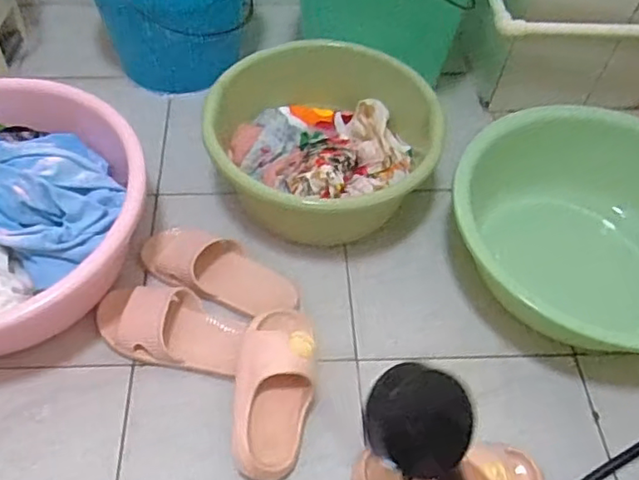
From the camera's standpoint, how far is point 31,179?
2.456 feet

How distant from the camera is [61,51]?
1247mm

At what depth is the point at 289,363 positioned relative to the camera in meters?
0.71

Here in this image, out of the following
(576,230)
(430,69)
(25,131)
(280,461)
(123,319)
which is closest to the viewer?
(280,461)

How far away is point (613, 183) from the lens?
37.66 inches

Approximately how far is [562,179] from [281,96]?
50.4 cm

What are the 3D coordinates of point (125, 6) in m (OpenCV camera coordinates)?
(-0.355, -0.428, 1.070)

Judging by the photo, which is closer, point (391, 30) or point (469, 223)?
point (469, 223)

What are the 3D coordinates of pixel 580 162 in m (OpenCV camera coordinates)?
(0.428, -0.127, 0.988)

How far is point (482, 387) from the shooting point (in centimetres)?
82.8

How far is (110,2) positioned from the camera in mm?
1059

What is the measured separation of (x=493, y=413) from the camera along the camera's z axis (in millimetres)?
819

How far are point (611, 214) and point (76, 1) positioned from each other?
121.2 centimetres

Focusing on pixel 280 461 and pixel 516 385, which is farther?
pixel 516 385

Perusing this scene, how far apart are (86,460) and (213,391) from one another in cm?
17.2

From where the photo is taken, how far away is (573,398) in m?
0.81

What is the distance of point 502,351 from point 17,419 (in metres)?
0.65

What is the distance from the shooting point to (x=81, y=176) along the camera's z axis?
0.80 meters

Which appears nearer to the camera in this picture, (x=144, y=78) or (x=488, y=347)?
(x=488, y=347)

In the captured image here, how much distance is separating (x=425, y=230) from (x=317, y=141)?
0.766 feet

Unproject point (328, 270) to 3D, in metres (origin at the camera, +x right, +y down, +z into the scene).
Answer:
(0.014, 0.048, 0.920)

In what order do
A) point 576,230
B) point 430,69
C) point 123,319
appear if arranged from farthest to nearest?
point 430,69
point 576,230
point 123,319

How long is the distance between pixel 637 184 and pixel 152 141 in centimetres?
82.4
